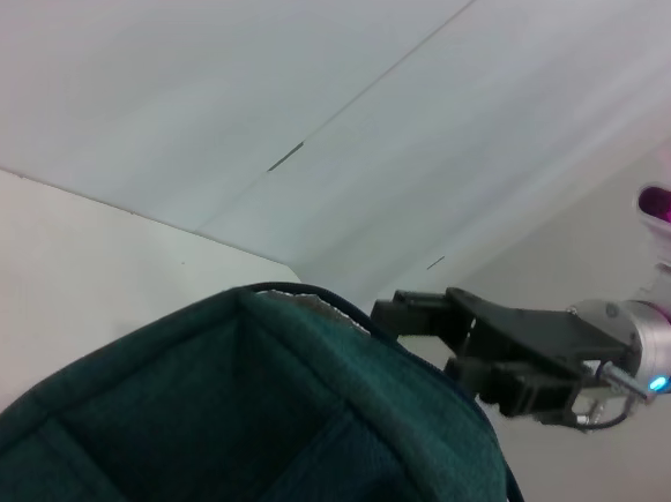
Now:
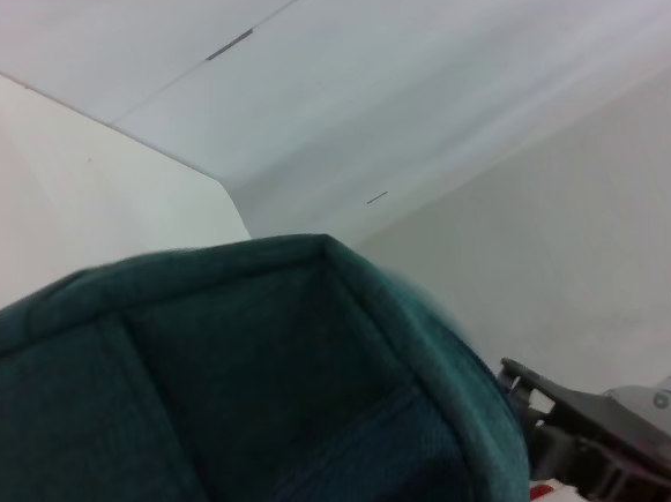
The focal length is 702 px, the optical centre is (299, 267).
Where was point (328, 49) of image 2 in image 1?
[367, 146]
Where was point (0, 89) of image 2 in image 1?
[114, 218]
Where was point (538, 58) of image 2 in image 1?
[564, 122]
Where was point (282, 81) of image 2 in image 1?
[332, 177]
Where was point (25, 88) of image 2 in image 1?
[131, 213]
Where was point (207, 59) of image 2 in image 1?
[268, 170]
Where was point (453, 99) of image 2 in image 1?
[490, 168]
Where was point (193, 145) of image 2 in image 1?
[263, 239]
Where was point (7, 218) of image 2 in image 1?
[131, 316]
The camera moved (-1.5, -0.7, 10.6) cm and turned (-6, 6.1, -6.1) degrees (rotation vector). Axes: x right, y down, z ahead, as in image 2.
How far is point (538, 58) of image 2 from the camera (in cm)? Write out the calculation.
Same point in image 1: (564, 122)
Lens distortion: small
Without the rotation = (564, 122) rotated by (6, -6.1, 6.1) degrees = (505, 75)
Disparity in x = 505 − 538 = -33 px
Pixels from centre = 505 − 299 = 206 px
Depth = (focal length × move right − pixels from centre × move ahead) ÷ disparity = (702 × (-1.5) − 206 × 10.6) ÷ (-33) = (-1053 − 2183.6) ÷ (-33) = -3236.6 ÷ (-33) = 98.1 cm
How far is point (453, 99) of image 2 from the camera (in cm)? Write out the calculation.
Same point in image 1: (490, 168)
Lens distortion: small
Without the rotation = (490, 168) rotated by (6, -6.1, 6.1) degrees = (428, 112)
Disparity in x = 428 − 453 = -25 px
Pixels from centre = 428 − 299 = 129 px
Depth = (focal length × move right − pixels from centre × move ahead) ÷ disparity = (702 × (-1.5) − 129 × 10.6) ÷ (-25) = (-1053 − 1367.4) ÷ (-25) = -2420.4 ÷ (-25) = 96.8 cm
